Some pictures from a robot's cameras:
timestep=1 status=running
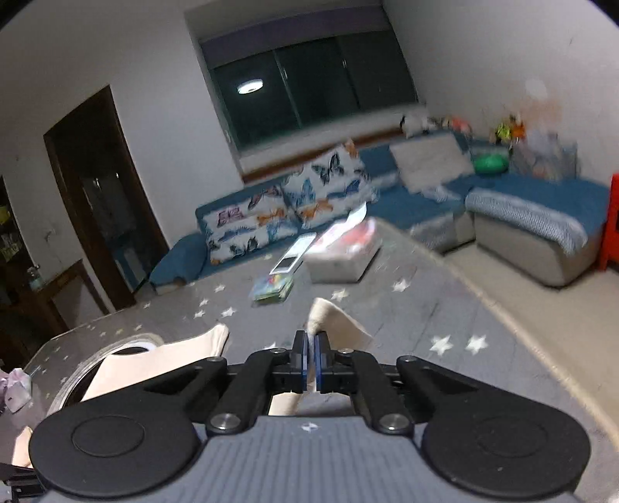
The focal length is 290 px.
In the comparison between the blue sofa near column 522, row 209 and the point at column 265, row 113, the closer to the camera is the blue sofa near column 522, row 209.
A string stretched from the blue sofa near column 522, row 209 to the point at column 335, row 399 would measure 1.4 meters.
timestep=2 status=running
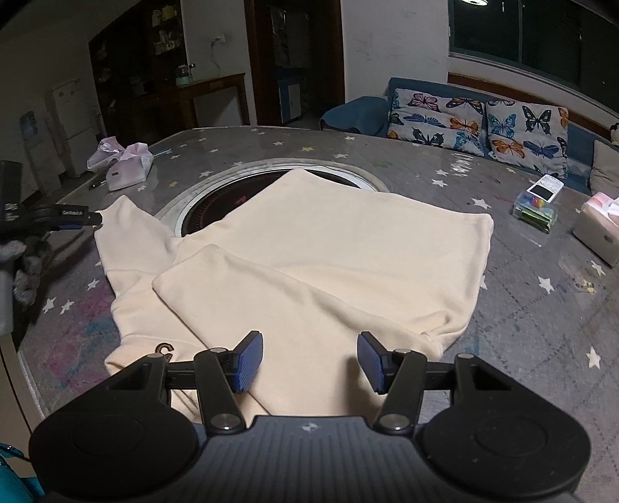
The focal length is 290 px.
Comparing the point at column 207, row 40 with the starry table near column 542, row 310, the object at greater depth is the point at column 207, row 40.
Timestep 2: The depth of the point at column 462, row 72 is 1.7 meters.
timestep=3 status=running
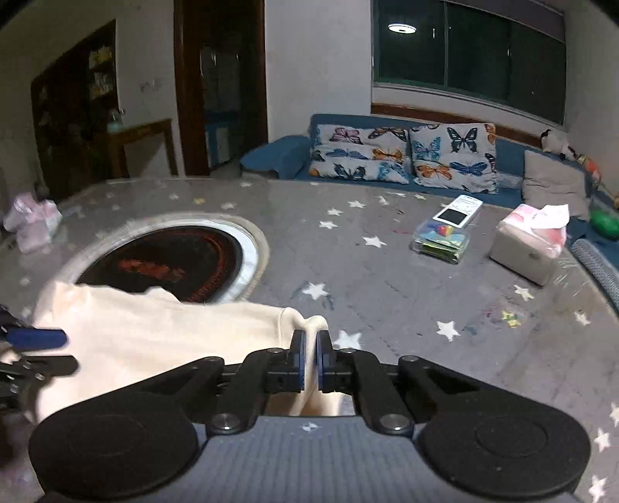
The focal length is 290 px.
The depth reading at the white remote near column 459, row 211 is 0.4 meters.
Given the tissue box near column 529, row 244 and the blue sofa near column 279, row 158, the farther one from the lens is the blue sofa.
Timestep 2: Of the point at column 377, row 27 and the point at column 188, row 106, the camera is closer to the point at column 377, row 27.
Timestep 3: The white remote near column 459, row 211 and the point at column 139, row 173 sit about 3.0 meters from each other.
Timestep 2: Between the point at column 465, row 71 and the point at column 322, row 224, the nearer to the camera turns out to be the point at column 322, row 224.
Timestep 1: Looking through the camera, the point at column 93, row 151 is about 2.6 meters away.
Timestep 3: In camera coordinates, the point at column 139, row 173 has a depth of 2.5 meters.
